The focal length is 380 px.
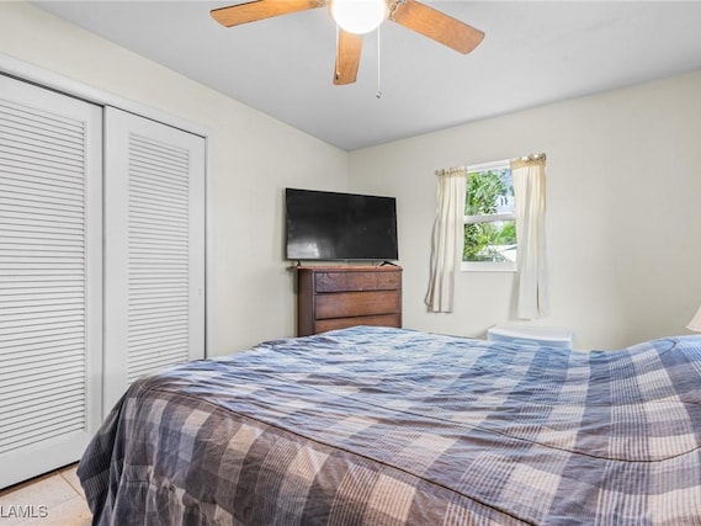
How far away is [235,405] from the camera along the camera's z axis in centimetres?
105

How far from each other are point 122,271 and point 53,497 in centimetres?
121

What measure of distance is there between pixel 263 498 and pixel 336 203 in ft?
10.3

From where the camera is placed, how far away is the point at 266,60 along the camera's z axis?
2522 mm

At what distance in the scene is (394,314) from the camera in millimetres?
3760

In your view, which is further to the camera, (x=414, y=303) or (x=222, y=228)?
(x=414, y=303)

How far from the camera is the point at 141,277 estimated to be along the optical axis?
253 cm

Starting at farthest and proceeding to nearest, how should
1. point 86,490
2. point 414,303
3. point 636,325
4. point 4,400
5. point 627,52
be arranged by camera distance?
1. point 414,303
2. point 636,325
3. point 627,52
4. point 4,400
5. point 86,490

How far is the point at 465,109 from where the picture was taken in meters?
3.20

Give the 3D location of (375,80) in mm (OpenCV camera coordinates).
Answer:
(178, -1313, 2765)

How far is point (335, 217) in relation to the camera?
3.74 metres

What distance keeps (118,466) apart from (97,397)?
131 cm

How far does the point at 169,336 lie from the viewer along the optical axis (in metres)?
2.69

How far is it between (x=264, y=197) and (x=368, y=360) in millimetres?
2214

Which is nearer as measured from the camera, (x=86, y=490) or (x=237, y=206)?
(x=86, y=490)

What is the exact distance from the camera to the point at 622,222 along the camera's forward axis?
284 cm

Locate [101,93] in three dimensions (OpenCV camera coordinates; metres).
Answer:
(-1.47, -1.00, 2.29)

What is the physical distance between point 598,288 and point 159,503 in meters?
3.09

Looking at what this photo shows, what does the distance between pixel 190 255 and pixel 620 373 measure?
103 inches

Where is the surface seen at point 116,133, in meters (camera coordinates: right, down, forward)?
(-1.44, -0.80, 2.39)

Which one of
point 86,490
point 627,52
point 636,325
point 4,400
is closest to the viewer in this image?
point 86,490

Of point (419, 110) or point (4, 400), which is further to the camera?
point (419, 110)

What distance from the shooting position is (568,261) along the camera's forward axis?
3047 mm
